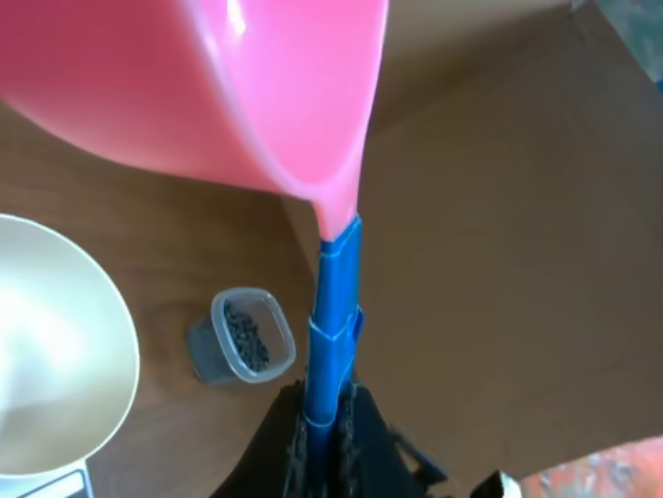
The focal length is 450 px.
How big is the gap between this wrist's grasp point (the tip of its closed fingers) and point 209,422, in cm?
48.3

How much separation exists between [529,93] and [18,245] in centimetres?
98.4

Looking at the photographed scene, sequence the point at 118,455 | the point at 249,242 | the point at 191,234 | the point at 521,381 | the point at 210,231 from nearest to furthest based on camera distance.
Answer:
the point at 118,455
the point at 191,234
the point at 210,231
the point at 249,242
the point at 521,381

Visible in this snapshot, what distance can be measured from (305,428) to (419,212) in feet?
3.19

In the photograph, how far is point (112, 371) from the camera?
0.33m

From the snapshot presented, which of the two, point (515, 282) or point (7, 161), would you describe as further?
point (515, 282)

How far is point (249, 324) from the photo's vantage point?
25.22 inches

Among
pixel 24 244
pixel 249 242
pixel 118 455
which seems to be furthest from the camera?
pixel 249 242

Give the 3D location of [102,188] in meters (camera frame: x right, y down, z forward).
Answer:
(-0.282, -0.074, 0.546)

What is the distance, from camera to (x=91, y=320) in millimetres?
346

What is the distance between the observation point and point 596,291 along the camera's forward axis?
893 millimetres

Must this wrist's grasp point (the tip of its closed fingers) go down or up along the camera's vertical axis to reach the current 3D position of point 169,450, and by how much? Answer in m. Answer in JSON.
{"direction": "down", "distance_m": 0.171}

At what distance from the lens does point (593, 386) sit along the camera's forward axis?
34.59 inches

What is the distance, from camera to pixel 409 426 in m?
0.98

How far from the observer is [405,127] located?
3.436 ft

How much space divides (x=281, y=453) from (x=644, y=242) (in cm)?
102.1

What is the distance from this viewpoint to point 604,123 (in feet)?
3.02

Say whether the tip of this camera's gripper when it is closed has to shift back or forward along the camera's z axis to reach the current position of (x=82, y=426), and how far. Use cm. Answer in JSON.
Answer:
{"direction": "forward", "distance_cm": 20.4}

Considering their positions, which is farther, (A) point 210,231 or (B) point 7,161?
(A) point 210,231

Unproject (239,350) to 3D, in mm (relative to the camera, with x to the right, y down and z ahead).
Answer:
(-111, 123, 541)

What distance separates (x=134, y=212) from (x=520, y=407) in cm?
81.3

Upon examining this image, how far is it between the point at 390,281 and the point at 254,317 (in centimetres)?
44.4

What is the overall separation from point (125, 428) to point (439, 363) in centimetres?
70.5

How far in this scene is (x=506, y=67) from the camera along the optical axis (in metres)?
0.99

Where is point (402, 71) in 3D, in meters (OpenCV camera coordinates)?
(0.141, -0.352, 0.888)

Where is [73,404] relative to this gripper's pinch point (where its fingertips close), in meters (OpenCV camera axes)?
(-0.184, 0.078, 0.223)

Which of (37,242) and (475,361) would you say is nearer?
(37,242)
